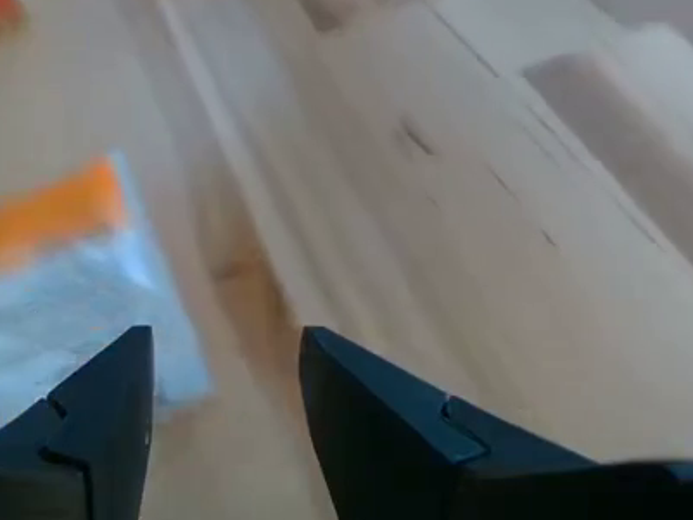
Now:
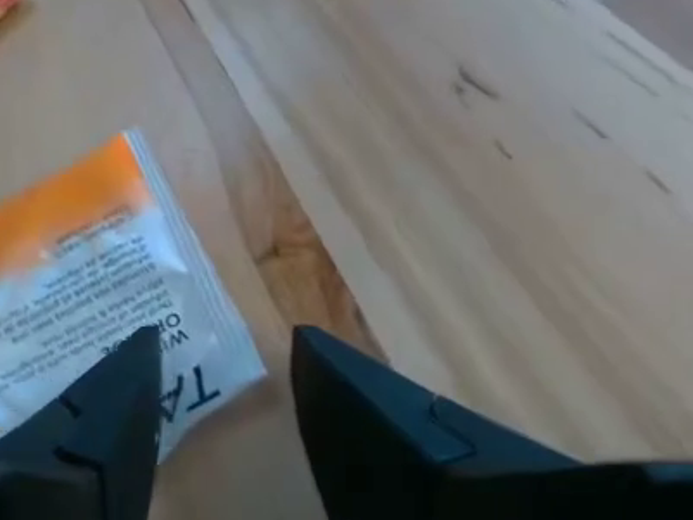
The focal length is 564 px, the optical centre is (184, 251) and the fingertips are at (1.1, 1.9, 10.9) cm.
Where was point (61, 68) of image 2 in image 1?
[51, 84]
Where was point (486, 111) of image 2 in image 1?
[422, 163]
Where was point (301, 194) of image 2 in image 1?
[258, 222]
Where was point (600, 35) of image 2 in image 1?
[519, 105]
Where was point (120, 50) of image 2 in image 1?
[106, 73]
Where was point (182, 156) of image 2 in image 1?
[156, 181]
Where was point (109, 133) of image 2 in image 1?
[93, 154]
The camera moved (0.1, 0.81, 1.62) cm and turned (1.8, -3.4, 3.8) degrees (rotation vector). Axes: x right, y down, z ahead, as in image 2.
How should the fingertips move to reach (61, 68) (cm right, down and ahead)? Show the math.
Match in image 1: (51, 84)
Lens distortion: small
With the camera's turn undone = (51, 84) rotated by (-1.8, 3.4, -3.8) degrees = (77, 113)
Shift in y = 113 − 68 = 45 px
Pixels from centre = 113 − 251 = -138 px
Depth = (focal length × move down − pixels from centre × move ahead) / shift = (564 × 0.81 − (-138) × 1.62) / 45 = (456.84 − (-223.56)) / 45 = 680.4 / 45 = 15.1 cm
Right of the camera = (x − centre x) × depth / focal length = (61 − 184) × 15.1 / 564 = -3.3 cm
Down from the camera = (y − centre y) × depth / focal length = (68 − 251) × 15.1 / 564 = -4.9 cm
Offset = (right, down, depth) − fingertips = (-3.3, -4.9, 15.1) − (1.1, 1.9, 10.9) = (-4.4, -6.8, 4.2) cm
Between the fingers? no
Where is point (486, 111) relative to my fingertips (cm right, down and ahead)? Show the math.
Match in image 1: (422, 163)
Lens distortion: small
With the camera's turn undone = (422, 163) rotated by (-1.8, 3.4, -3.8) degrees = (455, 162)
Shift in y = 162 − 111 = 51 px
Pixels from centre = 162 − 251 = -89 px
Depth = (focal length × move down − pixels from centre × move ahead) / shift = (564 × 0.81 − (-89) × 1.62) / 51 = (456.84 − (-144.18)) / 51 = 601.02 / 51 = 11.8 cm
Right of the camera = (x − centre x) × depth / focal length = (486 − 184) × 11.8 / 564 = 6.3 cm
Down from the camera = (y − centre y) × depth / focal length = (111 − 251) × 11.8 / 564 = -2.9 cm
Offset = (right, down, depth) − fingertips = (6.3, -2.9, 11.8) − (1.1, 1.9, 10.9) = (5.2, -4.8, 0.9) cm
Between the fingers? no
